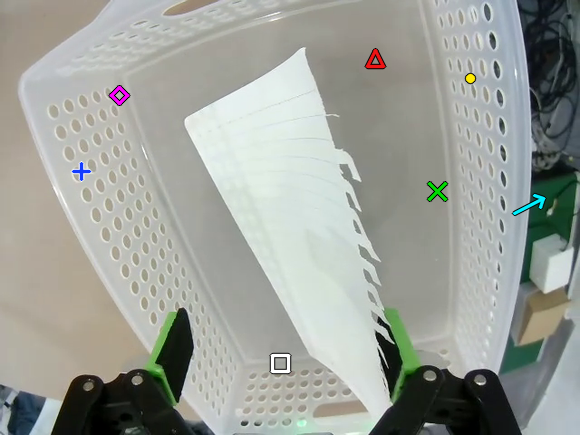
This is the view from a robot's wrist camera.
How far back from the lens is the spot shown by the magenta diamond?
0.17 metres, roughly.
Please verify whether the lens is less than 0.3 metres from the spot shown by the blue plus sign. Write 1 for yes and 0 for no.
1
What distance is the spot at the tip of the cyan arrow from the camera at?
The camera is 0.88 metres from the spot at the tip of the cyan arrow.
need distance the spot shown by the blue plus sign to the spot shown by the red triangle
approx 0.17 metres
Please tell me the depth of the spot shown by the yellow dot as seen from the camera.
I'd estimate 0.13 metres.
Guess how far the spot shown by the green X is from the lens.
Estimated at 0.19 metres.
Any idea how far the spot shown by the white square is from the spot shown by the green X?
0.19 metres or so.
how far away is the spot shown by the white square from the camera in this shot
Looks like 0.28 metres.
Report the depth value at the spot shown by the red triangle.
It's 0.16 metres away.
